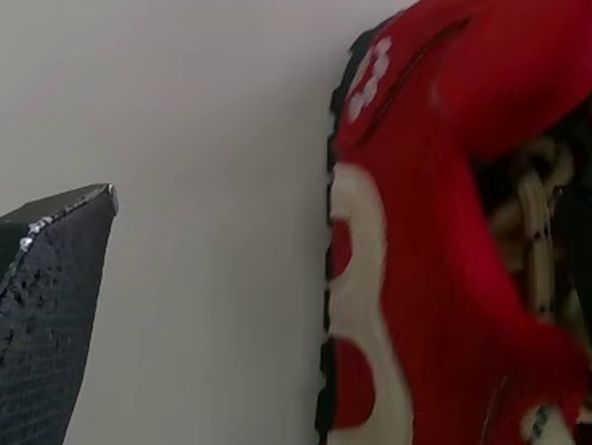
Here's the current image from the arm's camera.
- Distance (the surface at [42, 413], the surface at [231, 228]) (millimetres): 58
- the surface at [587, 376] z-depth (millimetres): 87
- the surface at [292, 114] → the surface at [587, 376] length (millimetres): 70
